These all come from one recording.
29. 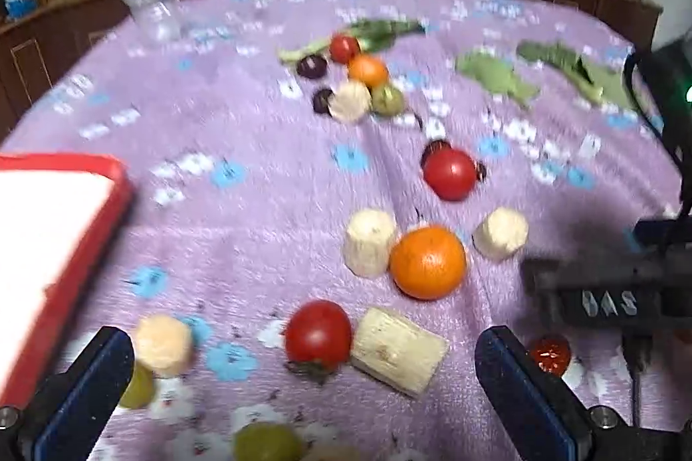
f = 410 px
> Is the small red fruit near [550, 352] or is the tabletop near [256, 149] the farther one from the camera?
The tabletop.
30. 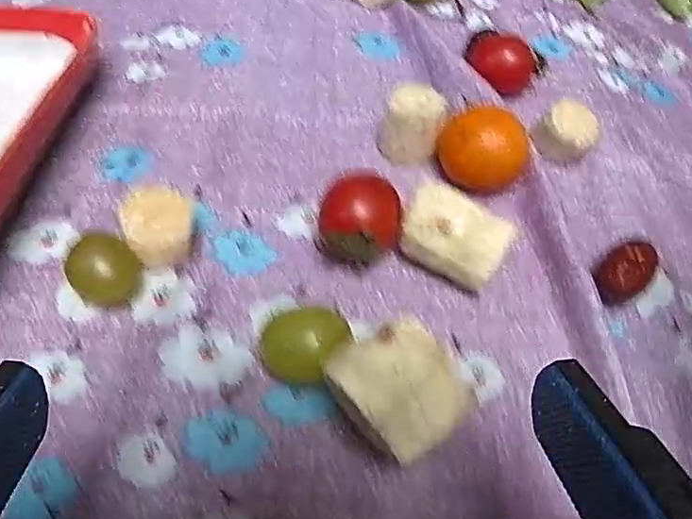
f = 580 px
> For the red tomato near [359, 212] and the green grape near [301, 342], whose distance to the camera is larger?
The red tomato.
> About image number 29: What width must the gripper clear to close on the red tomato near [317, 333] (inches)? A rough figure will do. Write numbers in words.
One inch.
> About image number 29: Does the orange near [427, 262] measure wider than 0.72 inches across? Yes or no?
Yes.
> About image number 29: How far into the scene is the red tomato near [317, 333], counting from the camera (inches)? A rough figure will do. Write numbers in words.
Six inches.
